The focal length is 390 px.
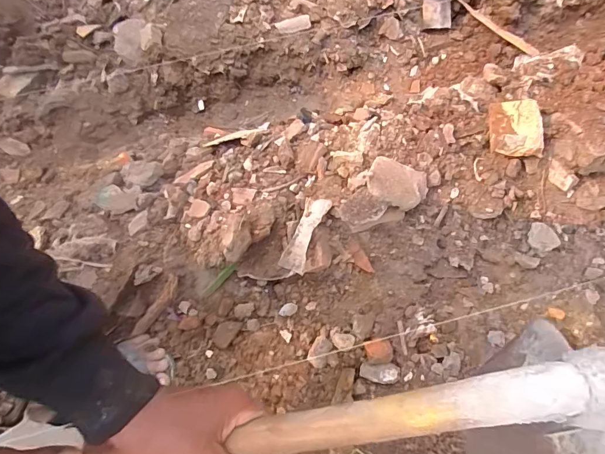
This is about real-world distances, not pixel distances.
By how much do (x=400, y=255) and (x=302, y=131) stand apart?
381mm

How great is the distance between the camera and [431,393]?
323mm

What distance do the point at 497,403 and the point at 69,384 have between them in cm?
32.1

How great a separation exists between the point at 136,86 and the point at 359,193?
1.05m

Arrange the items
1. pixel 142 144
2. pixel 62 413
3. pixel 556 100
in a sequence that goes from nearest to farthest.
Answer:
pixel 62 413 → pixel 556 100 → pixel 142 144

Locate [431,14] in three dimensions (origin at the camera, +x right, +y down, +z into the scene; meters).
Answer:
(0.482, -0.794, 1.379)

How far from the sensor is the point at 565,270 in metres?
0.83

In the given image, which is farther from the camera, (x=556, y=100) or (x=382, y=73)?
(x=382, y=73)

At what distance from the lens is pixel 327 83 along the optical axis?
146.1cm

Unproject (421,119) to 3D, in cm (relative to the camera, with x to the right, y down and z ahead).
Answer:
(28.4, -25.6, 89.5)

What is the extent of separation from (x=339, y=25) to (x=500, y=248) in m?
1.01

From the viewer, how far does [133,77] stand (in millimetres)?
1446

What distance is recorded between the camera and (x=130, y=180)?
1039 millimetres

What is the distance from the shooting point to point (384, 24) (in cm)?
145.4

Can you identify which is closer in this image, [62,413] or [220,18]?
[62,413]

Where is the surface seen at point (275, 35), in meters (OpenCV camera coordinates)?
(-0.097, -0.703, 1.409)

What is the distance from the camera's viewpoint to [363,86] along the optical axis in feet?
4.71

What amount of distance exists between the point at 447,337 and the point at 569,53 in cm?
76.2

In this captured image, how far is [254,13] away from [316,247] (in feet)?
3.41

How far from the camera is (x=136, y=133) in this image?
1514 mm

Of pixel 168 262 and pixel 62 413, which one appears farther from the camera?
pixel 168 262

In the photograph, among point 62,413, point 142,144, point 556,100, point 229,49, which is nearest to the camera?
point 62,413

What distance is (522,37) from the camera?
144.6 cm
